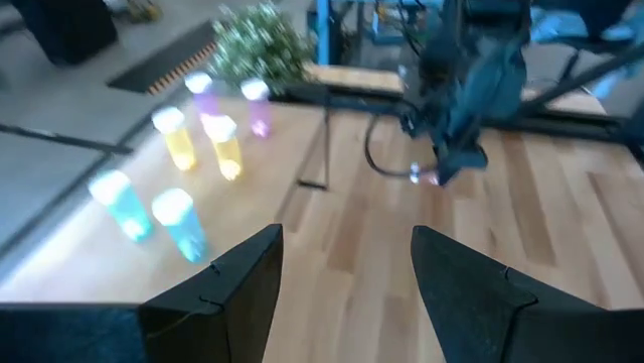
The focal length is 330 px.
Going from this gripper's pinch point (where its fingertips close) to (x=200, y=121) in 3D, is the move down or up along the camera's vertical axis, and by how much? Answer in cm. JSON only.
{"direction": "up", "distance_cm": 10.0}

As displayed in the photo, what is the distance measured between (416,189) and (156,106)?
7.172 feet

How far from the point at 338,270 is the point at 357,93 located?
1.391ft

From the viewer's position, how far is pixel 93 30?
271.4 centimetres

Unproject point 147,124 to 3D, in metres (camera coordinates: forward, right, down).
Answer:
(2.070, -1.128, -0.380)

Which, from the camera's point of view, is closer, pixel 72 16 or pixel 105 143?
pixel 105 143

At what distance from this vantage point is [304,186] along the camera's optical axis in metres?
0.538

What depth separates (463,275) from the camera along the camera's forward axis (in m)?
0.075

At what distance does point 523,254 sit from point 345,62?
2034mm

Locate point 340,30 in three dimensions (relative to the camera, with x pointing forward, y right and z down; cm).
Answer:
(208.8, 10.6, -98.4)

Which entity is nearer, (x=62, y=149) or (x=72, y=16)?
(x=62, y=149)

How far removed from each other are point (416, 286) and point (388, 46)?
2.309m

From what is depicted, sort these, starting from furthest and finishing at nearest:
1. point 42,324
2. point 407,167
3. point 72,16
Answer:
1. point 72,16
2. point 407,167
3. point 42,324

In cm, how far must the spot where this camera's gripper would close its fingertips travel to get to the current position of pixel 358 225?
37.4

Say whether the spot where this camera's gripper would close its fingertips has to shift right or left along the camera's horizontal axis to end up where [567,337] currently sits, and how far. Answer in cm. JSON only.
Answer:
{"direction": "right", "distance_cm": 2.6}

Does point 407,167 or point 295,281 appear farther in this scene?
point 407,167

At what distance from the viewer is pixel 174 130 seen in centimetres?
32.1

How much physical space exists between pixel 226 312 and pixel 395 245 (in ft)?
1.368

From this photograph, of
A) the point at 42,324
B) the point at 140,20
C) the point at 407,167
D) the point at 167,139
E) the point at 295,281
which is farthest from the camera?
the point at 140,20

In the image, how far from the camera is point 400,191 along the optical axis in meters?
0.527

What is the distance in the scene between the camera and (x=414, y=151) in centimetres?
59.4

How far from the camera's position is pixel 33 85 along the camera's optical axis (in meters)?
2.447

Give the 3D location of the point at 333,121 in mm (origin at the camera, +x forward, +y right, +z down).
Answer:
(666, 19, -128)

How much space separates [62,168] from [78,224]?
193.4 cm

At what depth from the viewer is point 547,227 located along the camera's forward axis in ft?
1.539

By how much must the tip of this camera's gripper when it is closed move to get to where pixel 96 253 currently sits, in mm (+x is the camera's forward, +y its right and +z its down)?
(170, -207, 41)

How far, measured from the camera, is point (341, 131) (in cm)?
64.1
